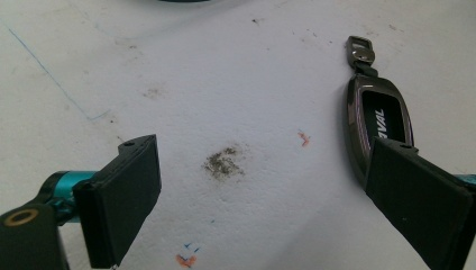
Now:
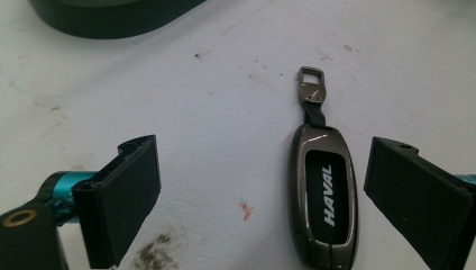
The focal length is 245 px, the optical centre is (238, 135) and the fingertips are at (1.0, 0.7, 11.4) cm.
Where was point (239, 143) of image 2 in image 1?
[295, 88]
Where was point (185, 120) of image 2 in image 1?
[246, 67]
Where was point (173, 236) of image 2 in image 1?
[238, 150]
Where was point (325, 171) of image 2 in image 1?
[377, 113]
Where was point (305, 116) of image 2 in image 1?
[356, 71]
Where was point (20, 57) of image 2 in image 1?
[103, 9]
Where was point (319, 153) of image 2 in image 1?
[374, 94]
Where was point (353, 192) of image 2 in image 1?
[409, 123]
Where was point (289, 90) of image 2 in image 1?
[338, 54]
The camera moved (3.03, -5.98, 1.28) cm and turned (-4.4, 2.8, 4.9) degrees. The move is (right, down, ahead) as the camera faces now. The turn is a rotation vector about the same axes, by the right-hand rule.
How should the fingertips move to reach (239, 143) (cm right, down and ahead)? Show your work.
Same point in image 1: (295, 88)
Lens distortion: small
Without the rotation = (295, 88) rotated by (4.4, -2.8, -4.9) degrees = (278, 64)
Disparity in y = 64 - 143 = -79 px
Pixels from centre = 64 - 135 = -71 px
Depth = (focal length * move down - pixels from centre * move ahead) / disparity = (245 * (-5.98) - (-71) * 1.28) / (-79) = (-1465.1 - (-90.88)) / (-79) = -1374.22 / (-79) = 17.4 cm
Right of the camera = (x - centre x) * depth / focal length = (239 - 238) * 17.4 / 245 = 0.1 cm
Down from the camera = (y - centre y) * depth / focal length = (143 - 135) * 17.4 / 245 = 0.6 cm
Offset = (right, down, depth) - fingertips = (0.1, 0.6, 17.4) - (1.0, 0.7, 11.4) = (-0.9, -0.1, 6.0) cm
Would closing now pinch that exact spot? no
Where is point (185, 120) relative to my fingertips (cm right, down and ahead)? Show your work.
Same point in image 1: (246, 67)
Lens distortion: small
Without the rotation = (246, 67) rotated by (4.4, -2.8, -4.9) degrees = (227, 46)
Disparity in y = 46 - 120 = -74 px
Pixels from centre = 46 - 135 = -89 px
Depth = (focal length * move down - pixels from centre * move ahead) / disparity = (245 * (-5.98) - (-89) * 1.28) / (-74) = (-1465.1 - (-113.92)) / (-74) = -1351.18 / (-74) = 18.3 cm
Right of the camera = (x - centre x) * depth / focal length = (185 - 238) * 18.3 / 245 = -4.0 cm
Down from the camera = (y - centre y) * depth / focal length = (120 - 135) * 18.3 / 245 = -1.1 cm
Offset = (right, down, depth) - fingertips = (-4.0, -1.1, 18.3) - (1.0, 0.7, 11.4) = (-5.0, -1.8, 6.9) cm
Would closing now pinch that exact spot? no
